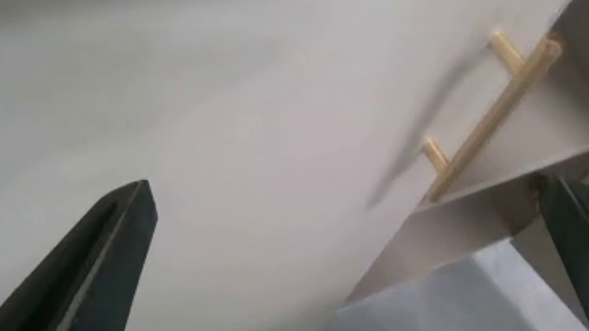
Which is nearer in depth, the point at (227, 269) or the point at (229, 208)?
The point at (229, 208)
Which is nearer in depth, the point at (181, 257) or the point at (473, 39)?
The point at (473, 39)
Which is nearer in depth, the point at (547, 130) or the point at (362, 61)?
The point at (362, 61)
